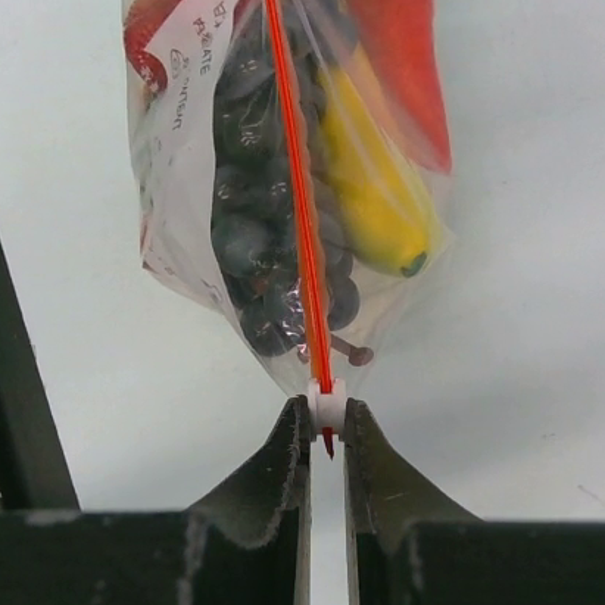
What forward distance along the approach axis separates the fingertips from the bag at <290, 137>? 0.071 m
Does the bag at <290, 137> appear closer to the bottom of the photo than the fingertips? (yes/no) no
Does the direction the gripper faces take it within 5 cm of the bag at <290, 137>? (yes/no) yes
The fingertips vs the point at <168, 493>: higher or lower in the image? higher
